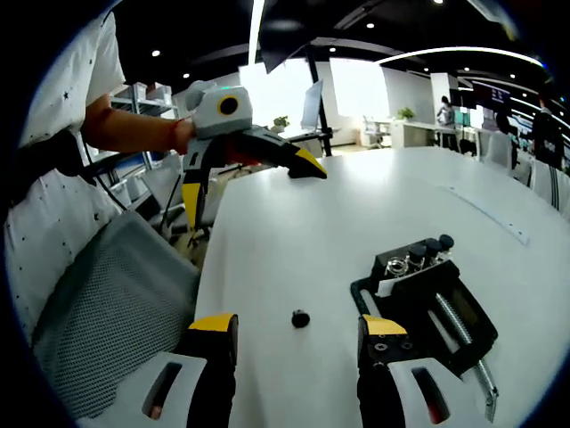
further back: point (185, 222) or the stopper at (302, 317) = point (185, 222)
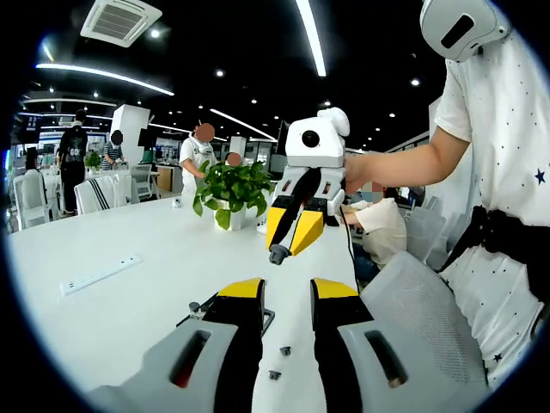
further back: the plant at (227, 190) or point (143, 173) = point (143, 173)
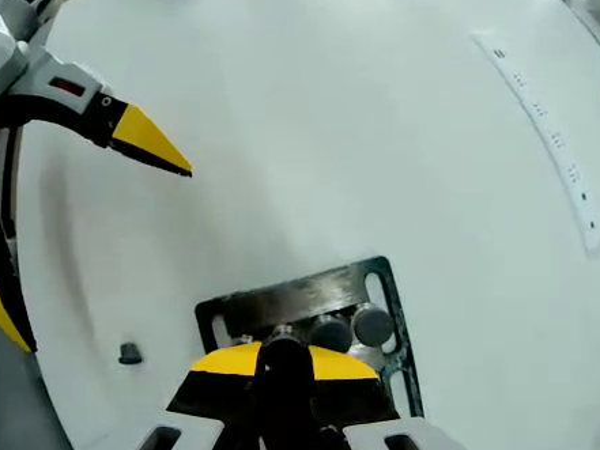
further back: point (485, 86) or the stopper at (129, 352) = point (485, 86)
